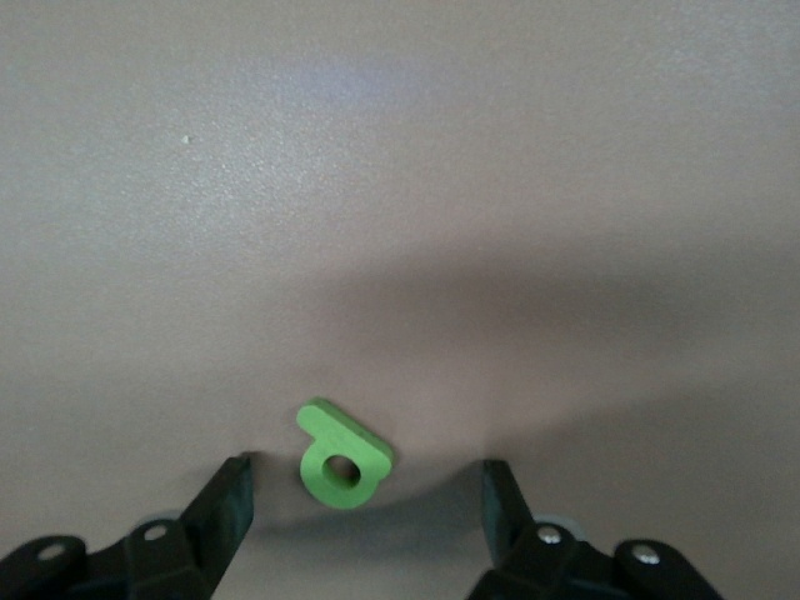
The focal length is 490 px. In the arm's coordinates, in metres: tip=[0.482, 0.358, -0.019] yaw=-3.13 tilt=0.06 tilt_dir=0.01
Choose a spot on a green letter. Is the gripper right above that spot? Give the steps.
Green letter: at (340, 454)
Where the gripper would land: (371, 478)
Offset right in the picture ≈ -0.007 m
Offset up in the picture ≈ 0.015 m
Picture right, in the arm's axes = (cos(yaw), sin(yaw)) = (cos(-3.13), sin(-3.13)) = (-1.000, -0.012)
Picture up, in the arm's axes = (-sin(yaw), cos(yaw)) = (0.012, -1.000)
Move = offset right · picture right + offset up · picture up = -0.007 · (-1.000, -0.012) + 0.015 · (0.012, -1.000) = (0.007, -0.015) m
Target = tip + move = (0.482, 0.358) + (0.007, -0.015) = (0.489, 0.343) m
Length of the move = √(0.007² + (-0.015)²) = 0.017 m
Lined up (within 0.02 m)? 0.017 < 0.02, so yes
